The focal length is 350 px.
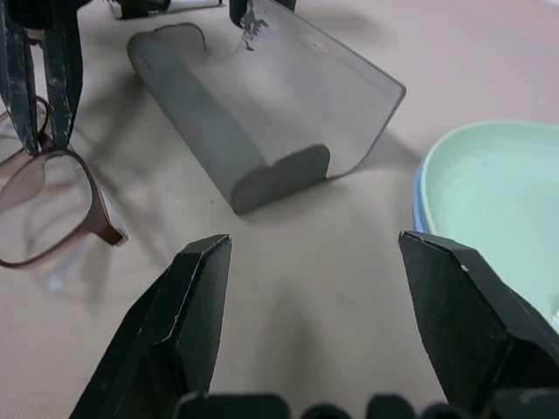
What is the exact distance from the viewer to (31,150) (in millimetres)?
155

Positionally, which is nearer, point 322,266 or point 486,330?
point 486,330

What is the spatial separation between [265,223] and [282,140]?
2.43 inches

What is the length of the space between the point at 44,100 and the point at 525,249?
25.1 centimetres

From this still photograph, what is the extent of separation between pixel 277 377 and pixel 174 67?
0.175 meters

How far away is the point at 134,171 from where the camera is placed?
180 mm

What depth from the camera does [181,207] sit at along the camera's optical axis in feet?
0.554

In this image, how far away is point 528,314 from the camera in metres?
0.062

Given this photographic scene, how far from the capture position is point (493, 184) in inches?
7.79

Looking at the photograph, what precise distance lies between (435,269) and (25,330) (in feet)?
0.451

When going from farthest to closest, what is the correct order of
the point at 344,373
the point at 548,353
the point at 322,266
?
1. the point at 322,266
2. the point at 344,373
3. the point at 548,353

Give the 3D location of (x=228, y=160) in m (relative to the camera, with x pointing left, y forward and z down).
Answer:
(0.022, 0.164, -0.024)

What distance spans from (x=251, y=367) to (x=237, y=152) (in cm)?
9.4

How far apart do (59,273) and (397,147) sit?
19.6 centimetres

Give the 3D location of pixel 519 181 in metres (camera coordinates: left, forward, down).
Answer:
(-0.146, 0.202, -0.017)

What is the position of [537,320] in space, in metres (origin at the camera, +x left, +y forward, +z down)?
(-0.048, 0.061, 0.020)

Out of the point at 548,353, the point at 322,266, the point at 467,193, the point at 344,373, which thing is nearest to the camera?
the point at 548,353

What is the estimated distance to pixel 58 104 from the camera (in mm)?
153

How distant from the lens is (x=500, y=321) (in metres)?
0.061

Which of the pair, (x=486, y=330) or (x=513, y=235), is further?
(x=513, y=235)

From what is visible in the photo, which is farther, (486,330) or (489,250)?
(489,250)

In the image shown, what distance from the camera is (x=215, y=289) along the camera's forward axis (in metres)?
0.085

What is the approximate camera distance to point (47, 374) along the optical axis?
11.5 cm
